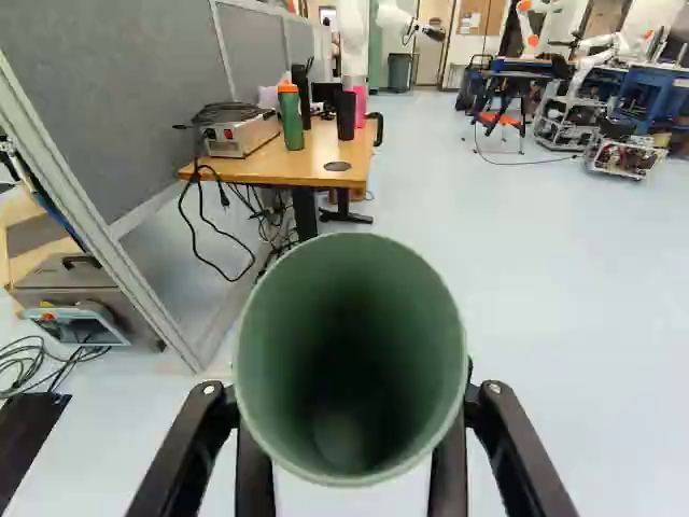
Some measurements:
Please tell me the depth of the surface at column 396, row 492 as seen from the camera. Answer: 720 mm.
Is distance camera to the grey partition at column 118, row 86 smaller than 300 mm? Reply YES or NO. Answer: NO.
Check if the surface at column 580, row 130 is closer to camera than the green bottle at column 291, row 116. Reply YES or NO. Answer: NO.
